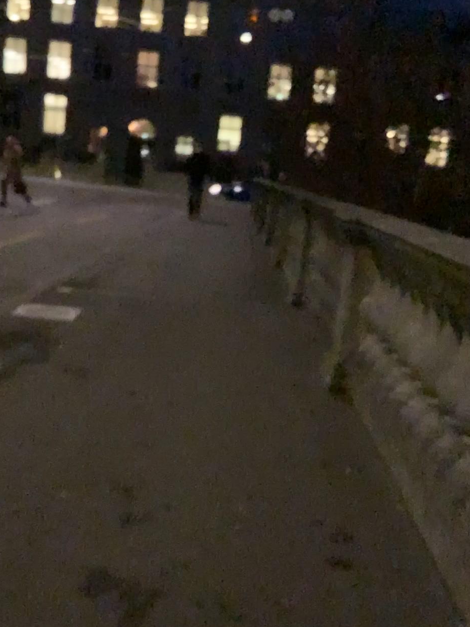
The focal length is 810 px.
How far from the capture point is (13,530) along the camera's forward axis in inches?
109

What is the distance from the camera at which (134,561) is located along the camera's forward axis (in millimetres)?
2627

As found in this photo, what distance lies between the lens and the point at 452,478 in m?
2.85

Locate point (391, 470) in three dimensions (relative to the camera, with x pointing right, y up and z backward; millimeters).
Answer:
(668, -674, -3508)

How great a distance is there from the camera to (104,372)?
488cm

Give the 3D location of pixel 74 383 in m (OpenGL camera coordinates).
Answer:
(-0.93, -0.40, -4.61)

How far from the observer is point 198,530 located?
2903 mm

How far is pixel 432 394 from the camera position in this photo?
3.27 metres

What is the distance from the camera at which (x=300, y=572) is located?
267 cm

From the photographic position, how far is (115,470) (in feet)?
11.2

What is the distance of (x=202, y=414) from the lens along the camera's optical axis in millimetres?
4245
